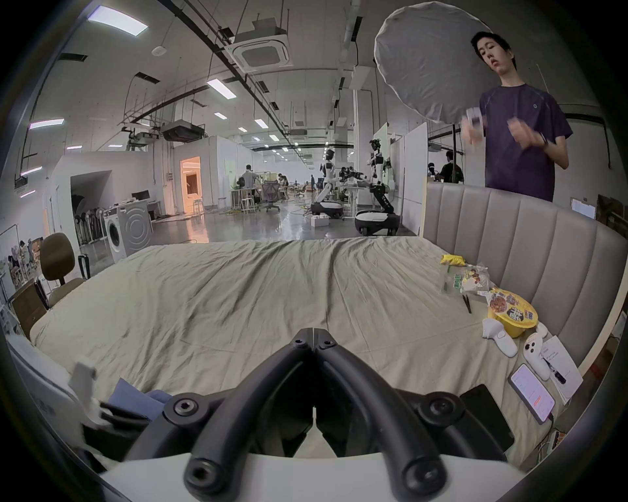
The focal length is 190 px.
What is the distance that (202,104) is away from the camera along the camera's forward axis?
4729 millimetres

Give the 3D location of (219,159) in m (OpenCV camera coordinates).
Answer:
(-3.635, -3.500, 5.948)

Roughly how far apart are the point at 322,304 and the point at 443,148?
10.205m

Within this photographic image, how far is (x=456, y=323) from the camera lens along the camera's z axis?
0.367 m

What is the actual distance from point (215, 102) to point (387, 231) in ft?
24.677

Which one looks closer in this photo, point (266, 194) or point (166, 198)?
point (266, 194)

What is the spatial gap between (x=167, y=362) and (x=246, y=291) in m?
0.324

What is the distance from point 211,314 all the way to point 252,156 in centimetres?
783.1

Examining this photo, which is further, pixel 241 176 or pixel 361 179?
pixel 241 176

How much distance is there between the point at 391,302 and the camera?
0.487m

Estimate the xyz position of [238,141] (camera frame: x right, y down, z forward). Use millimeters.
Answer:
(-3263, -4736, 6707)

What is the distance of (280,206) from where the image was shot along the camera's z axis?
583.1 centimetres

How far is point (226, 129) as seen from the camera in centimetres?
613.0

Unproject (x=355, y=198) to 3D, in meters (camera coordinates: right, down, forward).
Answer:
(0.983, -1.266, 4.280)

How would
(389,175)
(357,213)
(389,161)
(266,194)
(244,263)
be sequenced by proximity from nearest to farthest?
(244,263) → (389,161) → (357,213) → (389,175) → (266,194)

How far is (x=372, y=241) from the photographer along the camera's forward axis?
1001 millimetres

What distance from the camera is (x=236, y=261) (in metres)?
0.764

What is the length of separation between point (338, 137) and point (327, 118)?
3.463 ft

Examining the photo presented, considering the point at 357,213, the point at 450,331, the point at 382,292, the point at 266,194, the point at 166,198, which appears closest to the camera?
the point at 450,331

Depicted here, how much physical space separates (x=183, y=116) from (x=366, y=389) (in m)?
8.344

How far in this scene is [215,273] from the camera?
660 millimetres

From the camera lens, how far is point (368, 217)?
2.774m

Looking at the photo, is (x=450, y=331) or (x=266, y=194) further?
(x=266, y=194)
